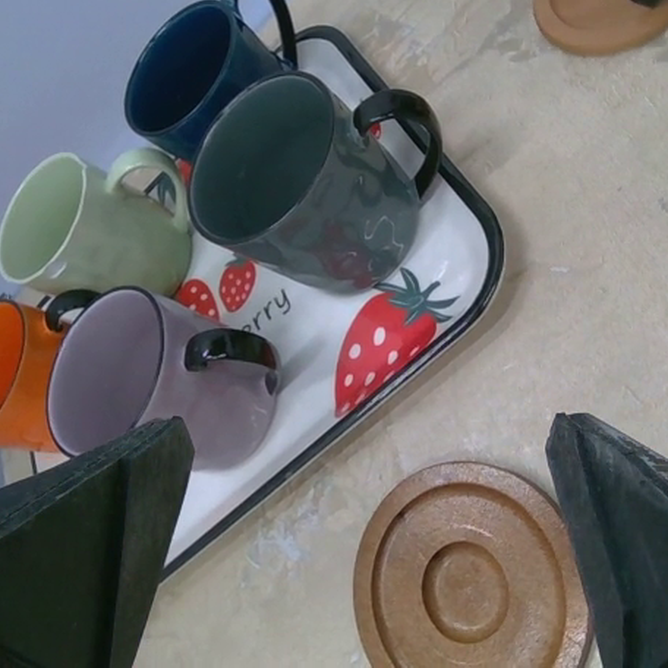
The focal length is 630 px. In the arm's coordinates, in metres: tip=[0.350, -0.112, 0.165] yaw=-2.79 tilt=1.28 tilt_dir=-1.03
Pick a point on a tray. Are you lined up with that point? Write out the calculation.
Tray: at (302, 317)
Where the gripper would land if lowered vertically: (567, 496)
Error right in the picture ≈ -0.144 m
Error up in the picture ≈ 0.110 m
Picture right, in the arm's axes = (cos(yaw), sin(yaw)) = (cos(-2.79), sin(-2.79)) = (-0.939, -0.344)
Picture up, in the arm's axes = (-sin(yaw), cos(yaw)) = (0.344, -0.939)
Move = error right × picture right + error up × picture up = -0.144 × (-0.939, -0.344) + 0.110 × (0.344, -0.939) = (0.173, -0.054) m
New position = tip + move = (0.350, -0.112) + (0.173, -0.054) = (0.523, -0.166) m
Length of the move = √(0.173² + (-0.054)²) = 0.181 m
Lined up (within 0.02 m)? 0.181 ≥ 0.02, so no
